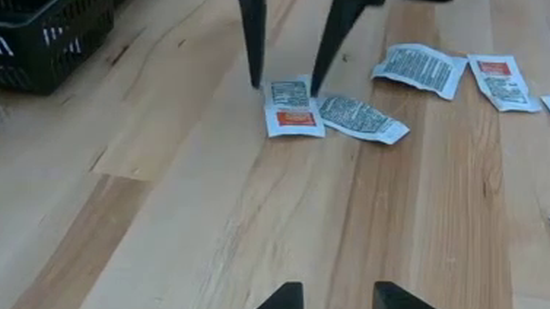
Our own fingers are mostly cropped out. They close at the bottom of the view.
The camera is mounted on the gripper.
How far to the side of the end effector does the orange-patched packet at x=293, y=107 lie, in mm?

About 13 mm left.

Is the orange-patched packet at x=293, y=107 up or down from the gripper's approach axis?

The gripper should go up.

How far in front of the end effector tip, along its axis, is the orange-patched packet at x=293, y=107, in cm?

About 20.1 cm, forward only.

